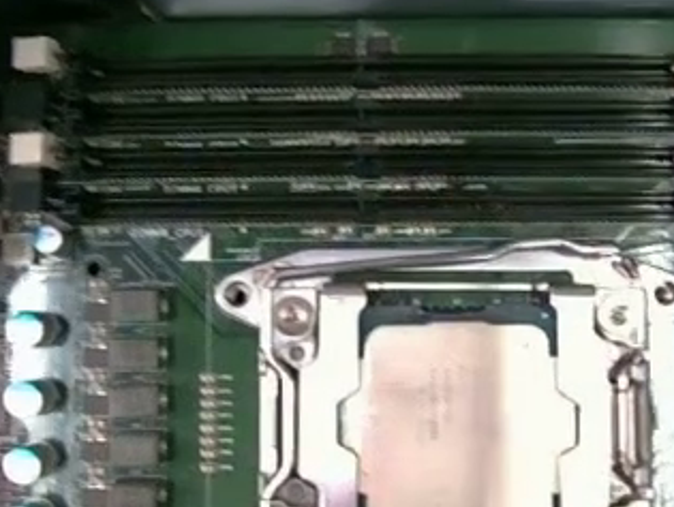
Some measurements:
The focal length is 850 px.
1. Work out how far the socket at [289, 501] is from the camera's viewpoint. [m]
0.179
2. Are the camera and the cpu at [461, 416] separated by more than 0.3 metres? (Y/N)
N
3. Distance of the spot at [538, 174] from the lens? [m]
0.189
4. How far is the cpu at [461, 416] to the socket at [289, 501]? [m]
0.041
5. please estimate depth for the spot at [476, 262]
[m]
0.186
6. Please estimate how far the spot at [197, 456] lies from the spot at [476, 262]. [m]
0.074
